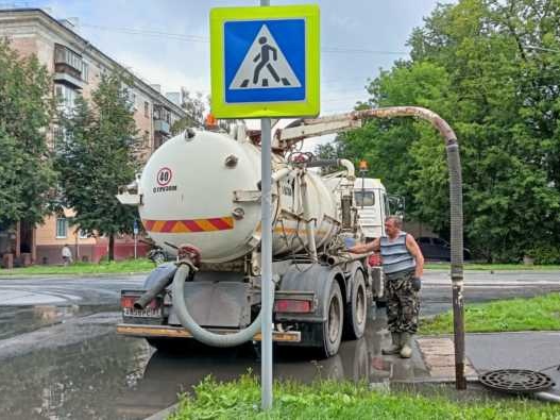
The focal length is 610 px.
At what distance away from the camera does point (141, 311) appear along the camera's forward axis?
7.26 m

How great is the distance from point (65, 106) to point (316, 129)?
112 feet

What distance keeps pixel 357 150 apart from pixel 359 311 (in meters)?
34.2

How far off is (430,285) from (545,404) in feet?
41.5

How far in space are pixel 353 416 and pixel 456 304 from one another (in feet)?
6.94

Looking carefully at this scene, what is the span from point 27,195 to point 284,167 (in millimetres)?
28798

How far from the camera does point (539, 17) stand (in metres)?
29.8

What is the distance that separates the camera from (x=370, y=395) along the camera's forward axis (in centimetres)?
489

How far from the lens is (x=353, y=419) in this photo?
13.8 feet

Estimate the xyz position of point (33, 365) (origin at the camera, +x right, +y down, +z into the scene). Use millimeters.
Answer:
(-3040, 1915, 7603)

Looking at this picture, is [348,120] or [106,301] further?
[106,301]

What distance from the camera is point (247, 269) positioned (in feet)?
23.8

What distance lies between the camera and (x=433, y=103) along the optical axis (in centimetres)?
3263

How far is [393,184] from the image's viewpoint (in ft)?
128

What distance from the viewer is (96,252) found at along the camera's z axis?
42991 millimetres

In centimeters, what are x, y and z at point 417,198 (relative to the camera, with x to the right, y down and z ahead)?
(761, -65, 3344)

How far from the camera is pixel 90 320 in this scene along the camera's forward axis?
37.5ft

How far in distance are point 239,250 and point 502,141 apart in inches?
994

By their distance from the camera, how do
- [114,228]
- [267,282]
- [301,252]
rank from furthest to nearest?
1. [114,228]
2. [301,252]
3. [267,282]

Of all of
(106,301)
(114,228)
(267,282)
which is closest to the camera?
(267,282)

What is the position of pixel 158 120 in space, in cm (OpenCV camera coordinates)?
(-1074, -792, 5427)

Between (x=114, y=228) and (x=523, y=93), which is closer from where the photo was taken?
(x=523, y=93)

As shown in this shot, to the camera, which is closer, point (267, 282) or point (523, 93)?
point (267, 282)
